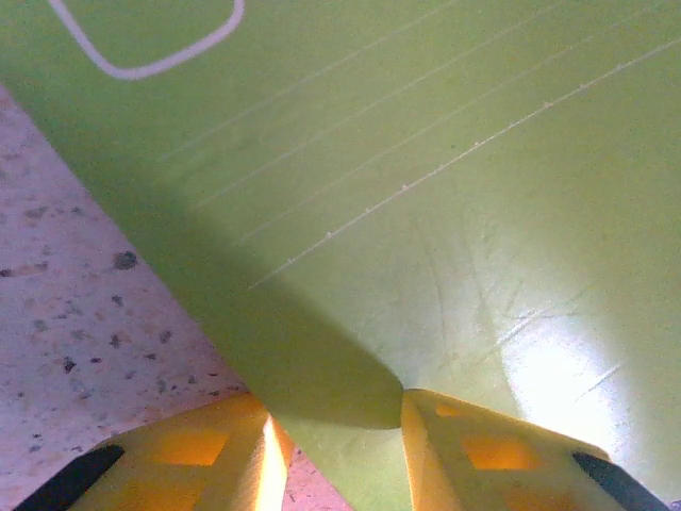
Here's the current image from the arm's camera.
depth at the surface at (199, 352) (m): 0.079
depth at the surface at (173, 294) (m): 0.071
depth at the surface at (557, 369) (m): 0.100
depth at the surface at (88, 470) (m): 0.058
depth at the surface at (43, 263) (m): 0.065
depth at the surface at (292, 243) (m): 0.072
